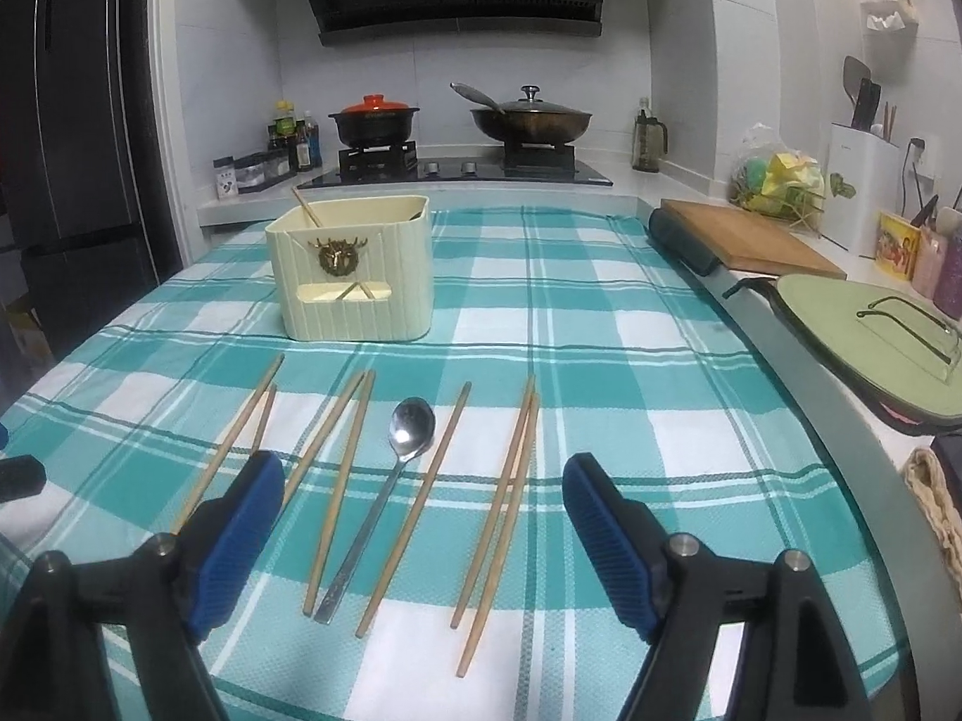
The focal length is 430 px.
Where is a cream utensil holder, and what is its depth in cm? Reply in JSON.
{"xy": [359, 272], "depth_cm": 40.5}
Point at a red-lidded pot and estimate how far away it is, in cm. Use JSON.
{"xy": [376, 117], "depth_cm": 100.4}
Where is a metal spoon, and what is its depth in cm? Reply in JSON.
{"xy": [413, 429], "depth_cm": 30.3}
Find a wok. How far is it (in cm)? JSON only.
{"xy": [531, 121], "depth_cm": 90.0}
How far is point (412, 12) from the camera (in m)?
1.029
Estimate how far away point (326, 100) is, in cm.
130.3
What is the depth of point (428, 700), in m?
0.147
